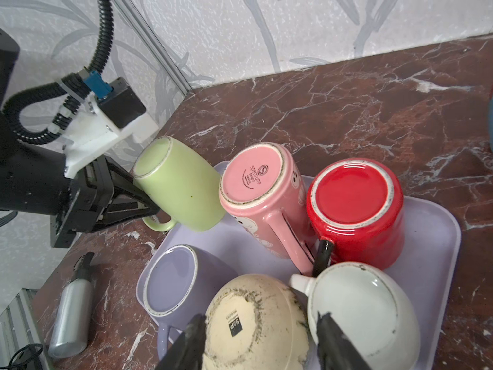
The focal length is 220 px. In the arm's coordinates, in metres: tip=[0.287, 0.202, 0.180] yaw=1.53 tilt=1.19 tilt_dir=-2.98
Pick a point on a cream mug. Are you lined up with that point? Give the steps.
Cream mug: at (256, 330)
Going straight down, the gripper lands at: (334, 358)
Offset right in the picture ≈ -0.037 m
Offset up in the picture ≈ 0.011 m
Picture right, in the arm's axes = (cos(yaw), sin(yaw)) = (cos(1.53), sin(1.53)) = (0.041, 0.999)
Picture up, in the arm's axes = (-sin(yaw), cos(yaw)) = (-0.999, 0.041)
Move = offset right × picture right + offset up × picture up = -0.037 × (0.041, 0.999) + 0.011 × (-0.999, 0.041) = (-0.013, -0.037) m
Target = tip + move = (0.287, 0.202) + (-0.013, -0.037) = (0.274, 0.165) m
Distance to move = √((-0.013)² + (-0.037)²) = 0.039 m
Lined up (within 0.02 m)? 0.039 ≥ 0.02, so no
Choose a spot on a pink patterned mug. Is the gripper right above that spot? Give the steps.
Pink patterned mug: at (261, 189)
Going straight down, the gripper lands at: (334, 358)
Offset right in the picture ≈ -0.020 m
Offset up in the picture ≈ 0.117 m
Picture right, in the arm's axes = (cos(yaw), sin(yaw)) = (cos(1.53), sin(1.53)) = (0.041, 0.999)
Picture up, in the arm's axes = (-sin(yaw), cos(yaw)) = (-0.999, 0.041)
Move = offset right × picture right + offset up × picture up = -0.020 × (0.041, 0.999) + 0.117 × (-0.999, 0.041) = (-0.118, -0.015) m
Target = tip + move = (0.287, 0.202) + (-0.118, -0.015) = (0.169, 0.187) m
Distance to move = √((-0.118)² + (-0.015)²) = 0.119 m
Lined up (within 0.02 m)? 0.119 ≥ 0.02, so no
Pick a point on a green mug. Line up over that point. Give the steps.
Green mug: at (178, 179)
Going straight down, the gripper lands at: (334, 358)
Offset right in the picture ≈ -0.110 m
Offset up in the picture ≈ 0.148 m
Picture right, in the arm's axes = (cos(yaw), sin(yaw)) = (cos(1.53), sin(1.53)) = (0.041, 0.999)
Picture up, in the arm's axes = (-sin(yaw), cos(yaw)) = (-0.999, 0.041)
Move = offset right × picture right + offset up × picture up = -0.110 × (0.041, 0.999) + 0.148 × (-0.999, 0.041) = (-0.152, -0.104) m
Target = tip + move = (0.287, 0.202) + (-0.152, -0.104) = (0.135, 0.098) m
Distance to move = √((-0.152)² + (-0.104)²) = 0.184 m
Lined up before moving (within 0.02 m)? 0.184 ≥ 0.02, so no
